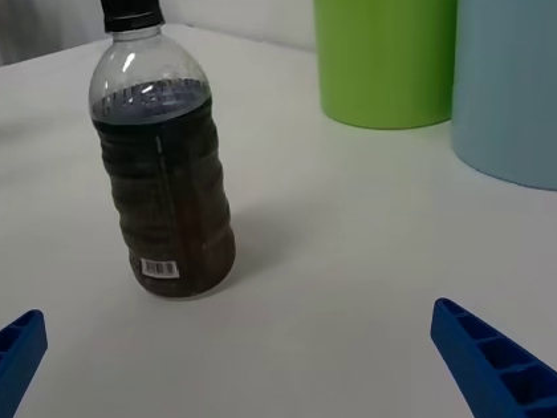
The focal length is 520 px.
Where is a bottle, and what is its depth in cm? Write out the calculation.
Position in the image: (165, 155)
Edges: (101, 154), (215, 123)
Apparent size = √((215 - 101)² + (154 - 123)²) = 118 px
True size ≈ 6.5 cm
Depth = focal length × true size / apparent size = 520 × 6.5 / 118 = 28.6 cm
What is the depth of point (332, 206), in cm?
39.5
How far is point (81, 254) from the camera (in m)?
0.379
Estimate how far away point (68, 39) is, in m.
1.641
